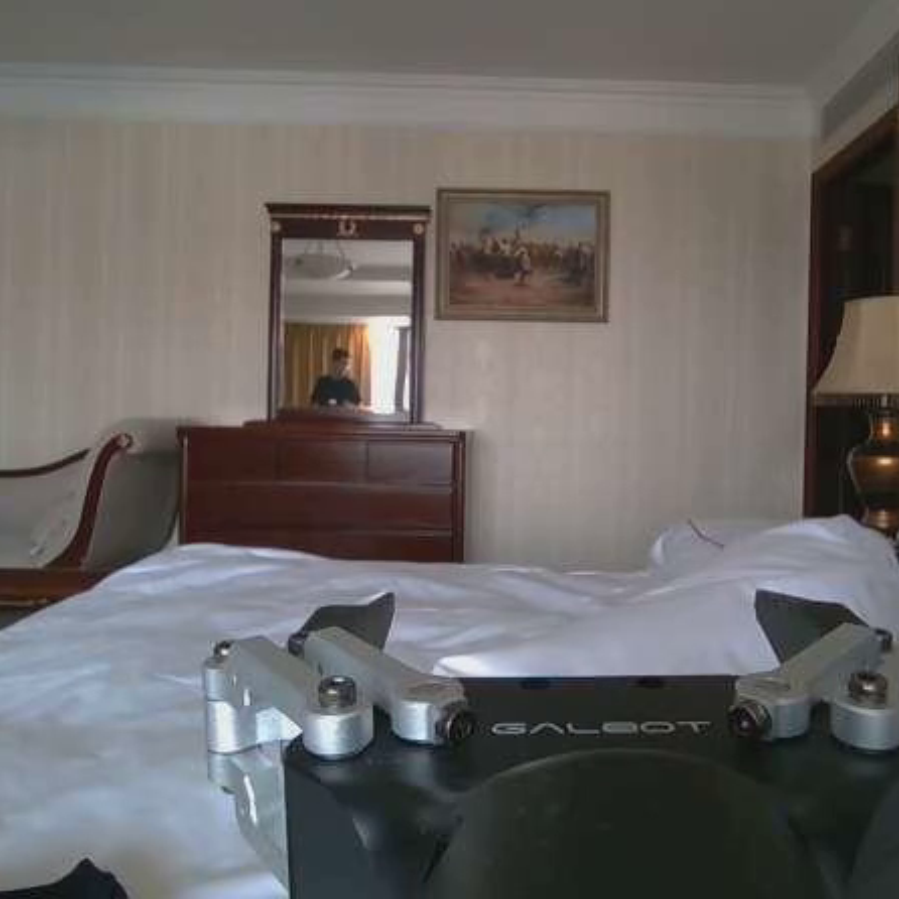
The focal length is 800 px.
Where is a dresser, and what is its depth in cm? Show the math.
Position in the image: (331, 486)
Endpoints: (181, 480), (461, 494)
Span in the image = sqrt((461 - 181)^2 + (494 - 480)^2) = 280 px
Physical span ≈ 113.0 cm
Distance from the camera = focal length * physical span / span in the image = 800 * 113.0 / 280 = 322.9 cm
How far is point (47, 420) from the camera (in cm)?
365.2
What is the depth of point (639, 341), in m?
3.72
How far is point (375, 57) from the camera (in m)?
3.45
